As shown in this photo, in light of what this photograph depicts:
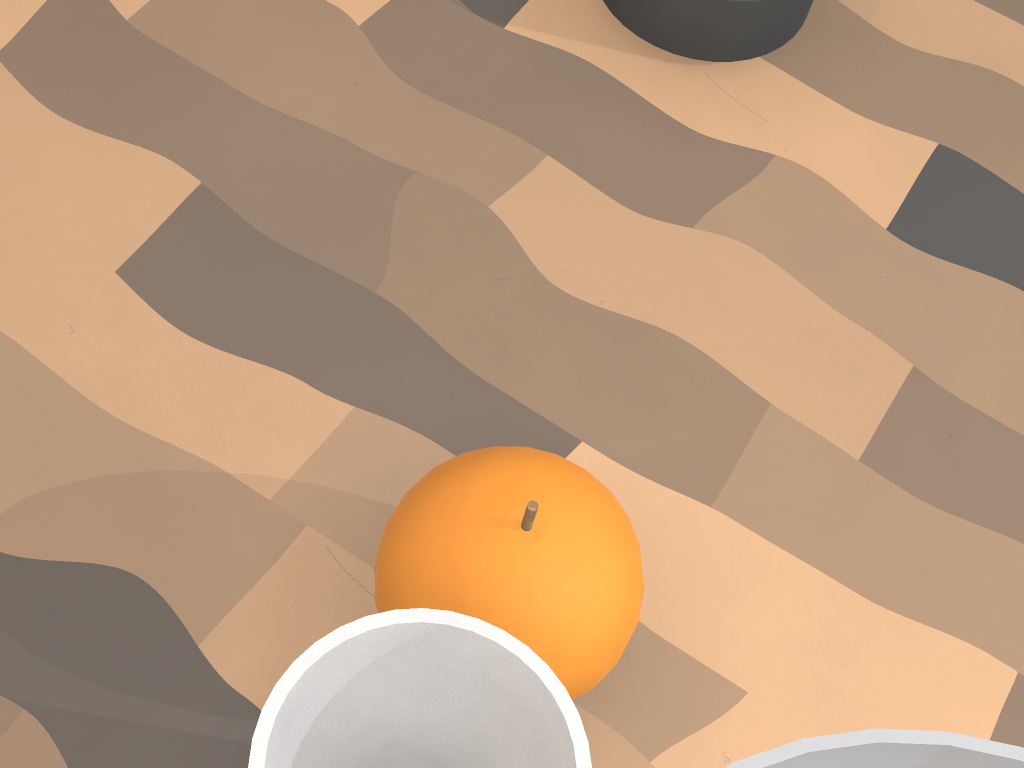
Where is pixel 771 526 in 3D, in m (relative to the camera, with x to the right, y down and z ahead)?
(0.070, 0.038, 0.420)

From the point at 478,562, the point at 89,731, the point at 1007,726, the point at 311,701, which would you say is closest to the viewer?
the point at 311,701

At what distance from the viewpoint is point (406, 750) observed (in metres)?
0.355

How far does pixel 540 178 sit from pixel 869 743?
0.210 m

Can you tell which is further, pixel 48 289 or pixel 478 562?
pixel 48 289

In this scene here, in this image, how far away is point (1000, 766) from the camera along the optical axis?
33.1 centimetres

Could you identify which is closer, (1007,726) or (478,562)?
(478,562)

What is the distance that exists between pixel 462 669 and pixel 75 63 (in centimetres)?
24.6

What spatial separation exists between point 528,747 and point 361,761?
0.050 metres

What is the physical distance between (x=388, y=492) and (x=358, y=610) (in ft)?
0.112

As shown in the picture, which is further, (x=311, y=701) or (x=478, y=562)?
(x=478, y=562)

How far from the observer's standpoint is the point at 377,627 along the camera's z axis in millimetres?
308

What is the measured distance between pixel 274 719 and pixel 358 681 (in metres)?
0.030

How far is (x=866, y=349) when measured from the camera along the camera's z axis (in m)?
0.454

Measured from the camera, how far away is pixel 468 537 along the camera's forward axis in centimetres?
34.3

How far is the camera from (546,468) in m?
0.357

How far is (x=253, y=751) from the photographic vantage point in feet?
0.959

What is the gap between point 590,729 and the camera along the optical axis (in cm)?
38.4

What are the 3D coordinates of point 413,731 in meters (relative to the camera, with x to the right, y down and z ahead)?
(-0.022, 0.078, 0.348)

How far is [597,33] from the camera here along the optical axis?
504mm

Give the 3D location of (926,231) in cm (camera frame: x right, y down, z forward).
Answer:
(12.8, -4.7, 48.0)

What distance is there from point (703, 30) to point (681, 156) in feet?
0.135

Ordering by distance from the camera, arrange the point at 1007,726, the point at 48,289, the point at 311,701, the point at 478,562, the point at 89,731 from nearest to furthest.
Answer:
the point at 311,701
the point at 478,562
the point at 89,731
the point at 1007,726
the point at 48,289
